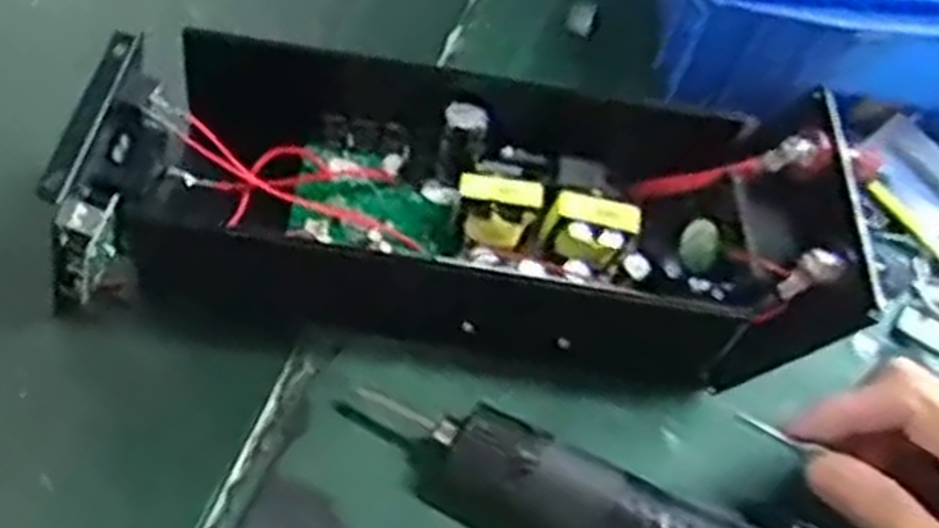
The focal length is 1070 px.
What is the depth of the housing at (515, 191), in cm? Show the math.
Opposite edges: (43, 169), (873, 251)
Actual span ~ 34.9 cm
Span in pixels = sqrt((873 - 43)**2 + (251 - 169)**2) = 834 px
Distance = focal length * actual span / span in pixels = 1070 * 34.9 / 834 = 44.8 cm
